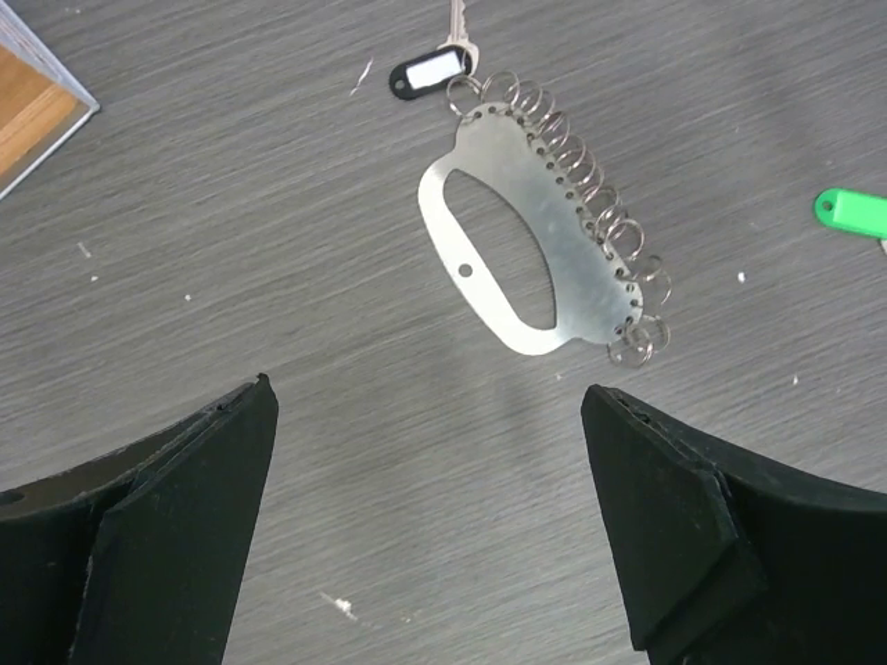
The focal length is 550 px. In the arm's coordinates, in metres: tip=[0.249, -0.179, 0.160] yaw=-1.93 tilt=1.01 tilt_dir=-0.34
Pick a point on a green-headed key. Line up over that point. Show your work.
Green-headed key: at (848, 211)
Going straight down, the gripper lands at: (443, 404)
Error right in the image: about 0.223 m
Error up in the image: about 0.104 m
Image right, in the arm's axes = (cos(yaw), sin(yaw)) = (cos(-1.93), sin(-1.93)) = (-0.352, -0.936)
Image up, in the arm's axes = (-sin(yaw), cos(yaw)) = (0.936, -0.352)
Move = error right * image right + error up * image up = 0.223 * (-0.352, -0.936) + 0.104 * (0.936, -0.352) = (0.019, -0.245) m
Target = tip + move = (0.249, -0.179) + (0.019, -0.245) = (0.268, -0.424) m
Distance to move = sqrt(0.019^2 + (-0.245)^2) = 0.246 m
Lined up before the move (within 0.02 m)? 0.246 >= 0.02, so no
